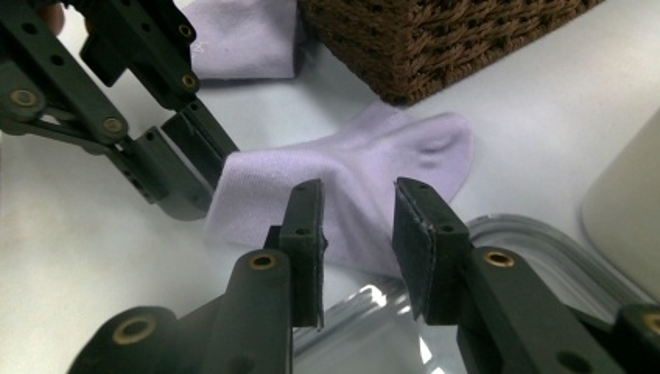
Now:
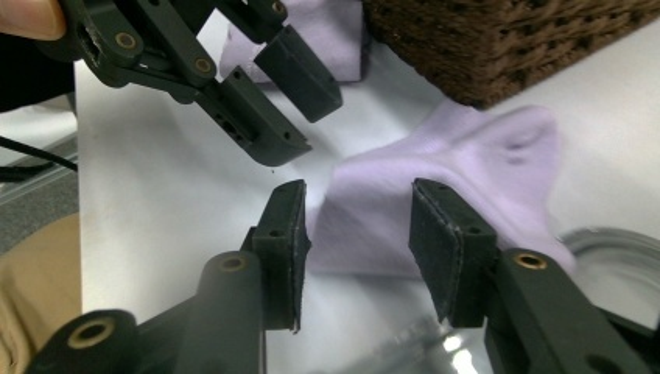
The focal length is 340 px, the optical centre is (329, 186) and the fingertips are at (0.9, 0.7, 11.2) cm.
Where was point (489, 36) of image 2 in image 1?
[402, 36]
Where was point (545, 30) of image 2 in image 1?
[457, 31]
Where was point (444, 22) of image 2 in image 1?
[366, 22]
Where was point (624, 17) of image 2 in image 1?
[534, 21]
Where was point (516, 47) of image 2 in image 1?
[430, 47]
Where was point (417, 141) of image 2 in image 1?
[343, 136]
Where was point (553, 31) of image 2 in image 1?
[466, 33]
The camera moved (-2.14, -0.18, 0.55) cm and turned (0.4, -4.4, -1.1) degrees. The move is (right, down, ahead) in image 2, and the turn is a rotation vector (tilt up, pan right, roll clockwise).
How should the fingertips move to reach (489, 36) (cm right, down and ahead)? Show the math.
In image 1: (402, 36)
Lens distortion: small
Corrected for the turn = (402, 36) rotated by (-0.4, 4.4, 1.1) degrees = (432, 38)
Shift in x = 432 - 489 = -57 px
Pixels from centre = 432 - 329 = 103 px
Depth = (focal length · move right - pixels from centre · move ahead) / shift = (340 · (-2.14) - 103 · 0.55) / (-57) = (-727.6 - 56.65) / (-57) = -784.25 / (-57) = 13.8 cm
Right of the camera = (x - centre x) · depth / focal length = (489 - 329) · 13.8 / 340 = 6.5 cm
Down from the camera = (y - centre y) · depth / focal length = (36 - 186) · 13.8 / 340 = -6.1 cm
Offset = (right, down, depth) - fingertips = (6.5, -6.1, 13.8) - (0.9, 0.7, 11.2) = (5.6, -6.8, 2.6) cm
Between the fingers? no
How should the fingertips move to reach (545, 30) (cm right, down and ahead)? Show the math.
In image 1: (457, 31)
Lens distortion: small
Corrected for the turn = (457, 31) rotated by (-0.4, 4.4, 1.1) degrees = (490, 32)
Shift in x = 490 - 545 = -55 px
Pixels from centre = 490 - 329 = 161 px
Depth = (focal length · move right - pixels from centre · move ahead) / shift = (340 · (-2.14) - 161 · 0.55) / (-55) = (-727.6 - 88.55) / (-55) = -816.15 / (-55) = 14.8 cm
Right of the camera = (x - centre x) · depth / focal length = (545 - 329) · 14.8 / 340 = 9.4 cm
Down from the camera = (y - centre y) · depth / focal length = (30 - 186) · 14.8 / 340 = -6.8 cm
Offset = (right, down, depth) - fingertips = (9.4, -6.8, 14.8) - (0.9, 0.7, 11.2) = (8.5, -7.5, 3.6) cm
Between the fingers? no
